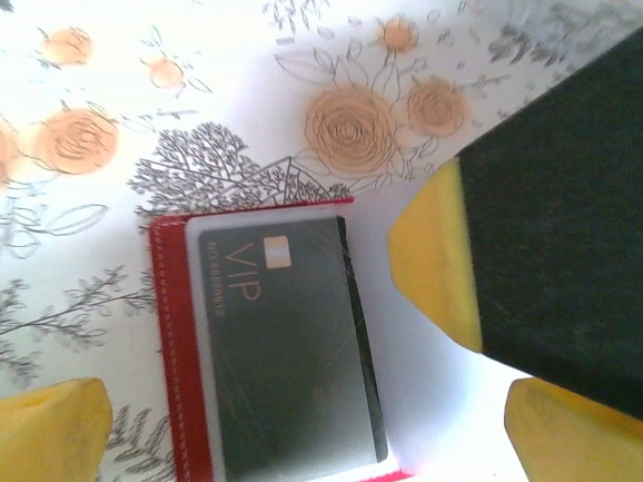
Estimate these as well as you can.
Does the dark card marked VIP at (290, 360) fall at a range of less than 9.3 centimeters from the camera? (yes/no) No
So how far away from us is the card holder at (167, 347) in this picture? 14.4 centimeters
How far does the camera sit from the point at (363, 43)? 19.3 centimeters
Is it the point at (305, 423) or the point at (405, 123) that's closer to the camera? The point at (305, 423)
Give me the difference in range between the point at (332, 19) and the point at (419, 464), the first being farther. 4.1 centimeters
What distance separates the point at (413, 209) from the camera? 9.4 centimeters
